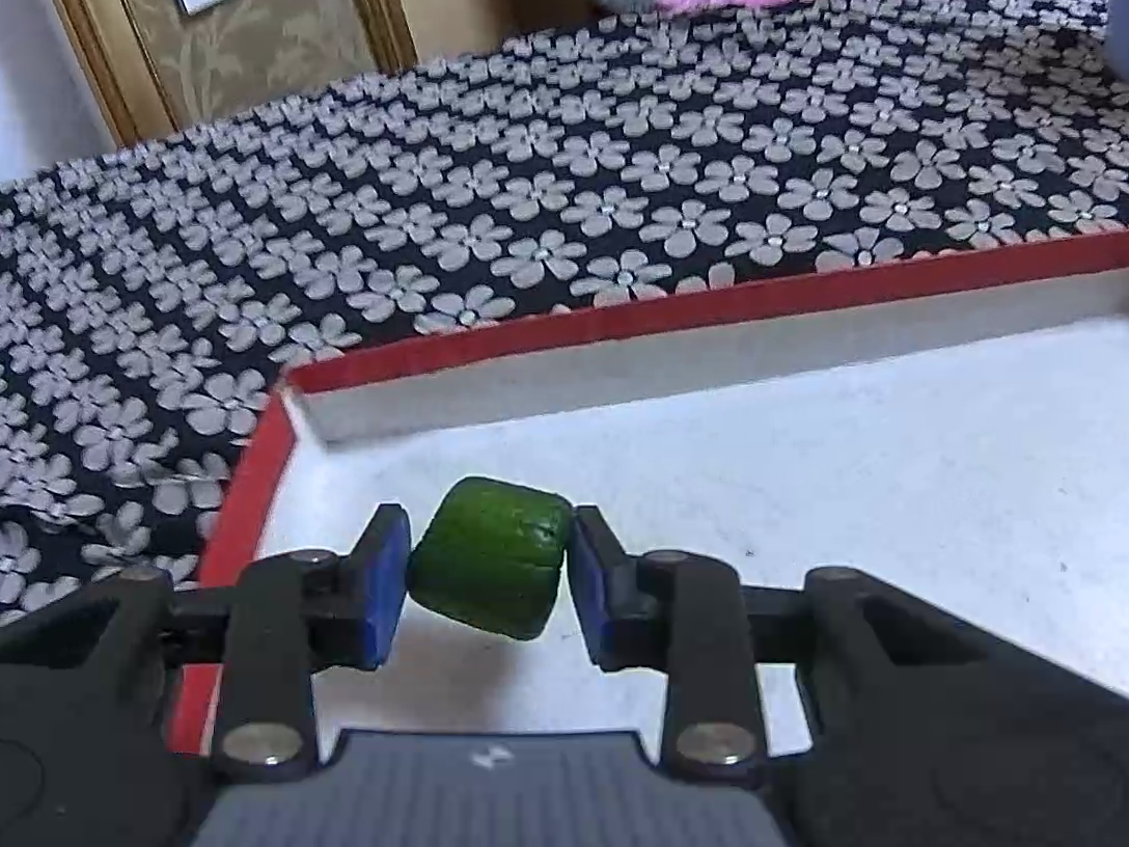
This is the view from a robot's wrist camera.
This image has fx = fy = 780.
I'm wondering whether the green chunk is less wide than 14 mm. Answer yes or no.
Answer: No.
